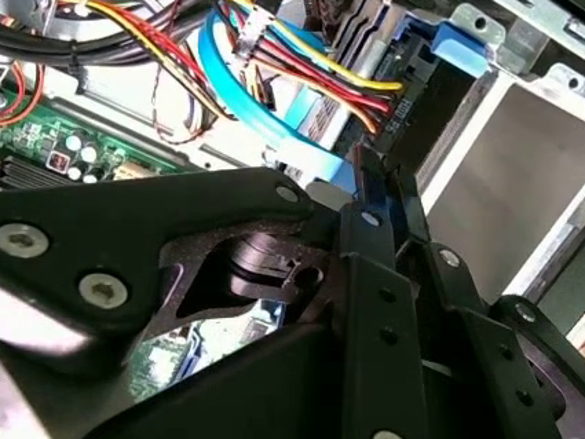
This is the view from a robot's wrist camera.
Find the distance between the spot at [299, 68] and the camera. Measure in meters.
0.158 meters
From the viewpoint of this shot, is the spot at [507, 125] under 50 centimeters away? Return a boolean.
true
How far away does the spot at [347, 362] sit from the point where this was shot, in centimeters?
7.6 centimeters
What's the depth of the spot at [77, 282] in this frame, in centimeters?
7.2 centimeters
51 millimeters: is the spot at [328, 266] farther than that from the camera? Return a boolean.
true
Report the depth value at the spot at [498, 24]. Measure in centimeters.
15.8 centimeters
